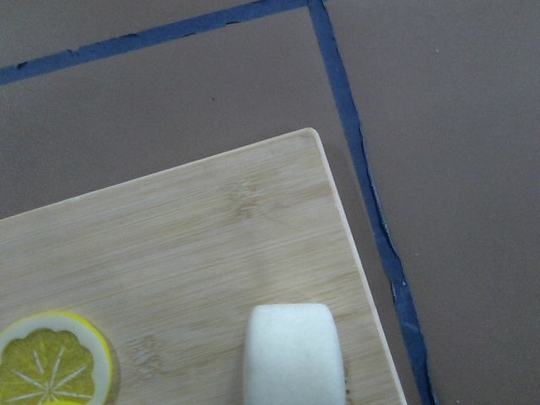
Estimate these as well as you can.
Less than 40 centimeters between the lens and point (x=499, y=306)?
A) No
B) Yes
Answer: B) Yes
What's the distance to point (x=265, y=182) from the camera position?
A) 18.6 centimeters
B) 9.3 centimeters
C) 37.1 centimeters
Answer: A) 18.6 centimeters
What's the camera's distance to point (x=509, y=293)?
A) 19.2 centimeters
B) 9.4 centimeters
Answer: A) 19.2 centimeters
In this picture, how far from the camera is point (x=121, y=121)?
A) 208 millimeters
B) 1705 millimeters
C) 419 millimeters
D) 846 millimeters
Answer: A) 208 millimeters
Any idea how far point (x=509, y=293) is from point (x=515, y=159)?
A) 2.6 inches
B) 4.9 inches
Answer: A) 2.6 inches
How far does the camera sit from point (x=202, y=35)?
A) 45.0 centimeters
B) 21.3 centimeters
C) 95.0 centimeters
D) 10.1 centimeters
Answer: B) 21.3 centimeters
